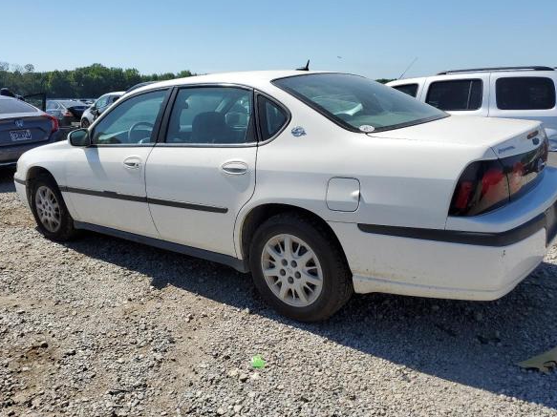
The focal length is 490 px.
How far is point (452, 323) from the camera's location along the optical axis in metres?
3.08

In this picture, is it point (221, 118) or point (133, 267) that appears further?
point (133, 267)

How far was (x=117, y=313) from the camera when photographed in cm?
342

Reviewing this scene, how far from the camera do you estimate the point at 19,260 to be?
14.6ft

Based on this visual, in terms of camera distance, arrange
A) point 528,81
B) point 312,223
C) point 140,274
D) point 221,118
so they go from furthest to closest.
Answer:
1. point 528,81
2. point 140,274
3. point 221,118
4. point 312,223

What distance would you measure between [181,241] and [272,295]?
2.93 ft

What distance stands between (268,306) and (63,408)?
1.45 m

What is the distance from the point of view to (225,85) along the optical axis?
3.48 m

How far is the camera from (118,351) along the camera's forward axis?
9.63 ft

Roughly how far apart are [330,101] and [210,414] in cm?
198

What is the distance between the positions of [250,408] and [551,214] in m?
2.05

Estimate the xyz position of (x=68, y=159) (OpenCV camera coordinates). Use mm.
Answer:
(-1922, -445, 4406)

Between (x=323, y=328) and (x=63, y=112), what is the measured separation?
16545mm

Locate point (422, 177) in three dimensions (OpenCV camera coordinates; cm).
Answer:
(73, -16, 247)

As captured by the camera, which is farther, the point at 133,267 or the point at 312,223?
the point at 133,267

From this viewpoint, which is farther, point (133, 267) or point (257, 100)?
point (133, 267)

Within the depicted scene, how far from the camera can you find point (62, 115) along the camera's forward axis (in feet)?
54.1

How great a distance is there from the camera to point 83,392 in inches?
101

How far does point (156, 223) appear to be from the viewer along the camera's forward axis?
375cm

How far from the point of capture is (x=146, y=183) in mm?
3679

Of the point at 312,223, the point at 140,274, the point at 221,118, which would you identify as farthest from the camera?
the point at 140,274

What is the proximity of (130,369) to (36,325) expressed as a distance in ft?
3.15

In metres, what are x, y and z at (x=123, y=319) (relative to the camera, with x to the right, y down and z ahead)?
(-1.07, 0.76, 3.33)
